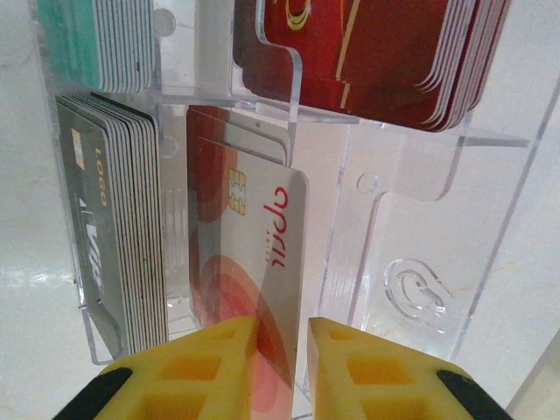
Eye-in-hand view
How far off is the spot at pixel (201, 143) from whoever took this picture? Give it in meters. 0.102 m
Depth to the thin white-and-red plastic chip card at (254, 254), please. Give it in meters. 0.086 m
Which of the spot at pixel (215, 44) and the spot at pixel (254, 234) is the camera farther from? The spot at pixel (215, 44)
Estimate how far from the lens the spot at pixel (21, 234) is. Give it in meters. 0.127 m
From this vantage point, how far off is the spot at pixel (76, 290)? Give it in meters. 0.144 m
What's the depth to the spot at pixel (123, 120)? Give it in meters. 0.083 m
